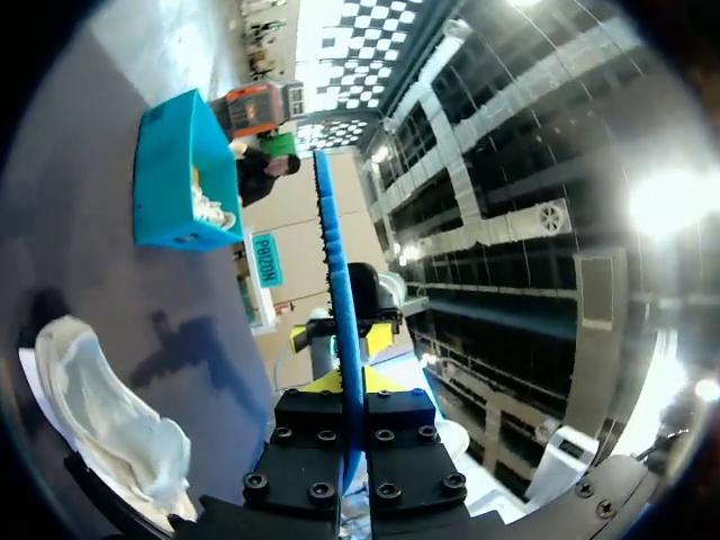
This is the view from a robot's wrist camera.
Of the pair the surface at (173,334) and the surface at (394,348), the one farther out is the surface at (394,348).
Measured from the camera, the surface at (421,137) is 565 cm away.
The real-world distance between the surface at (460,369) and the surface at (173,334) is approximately 696 cm.
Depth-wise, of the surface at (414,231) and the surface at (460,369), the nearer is the surface at (460,369).
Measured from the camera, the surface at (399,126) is 626 cm away.
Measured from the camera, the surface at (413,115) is 562 cm away.
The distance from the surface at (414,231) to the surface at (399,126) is 339 cm.
